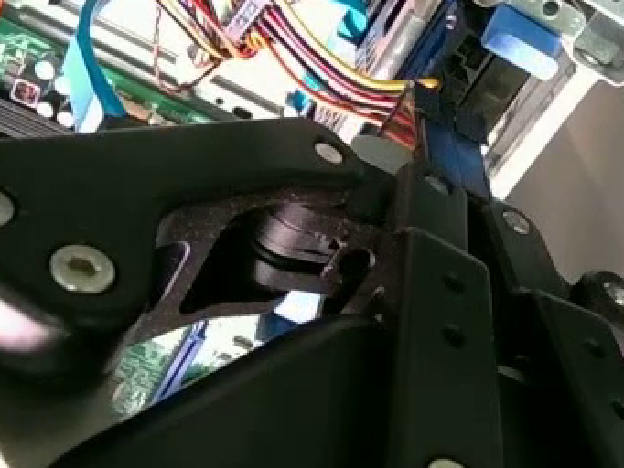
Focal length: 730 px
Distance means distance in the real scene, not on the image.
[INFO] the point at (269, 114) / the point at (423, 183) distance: 22.2cm.
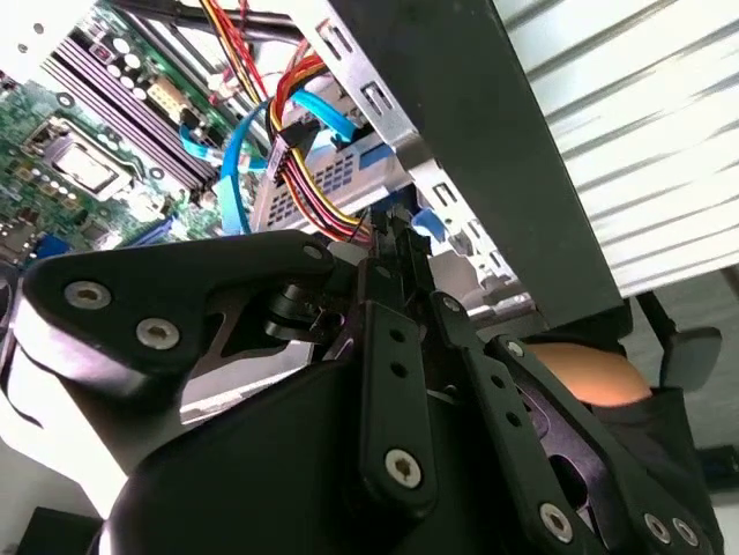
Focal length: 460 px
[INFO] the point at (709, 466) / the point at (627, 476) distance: 260.6cm.
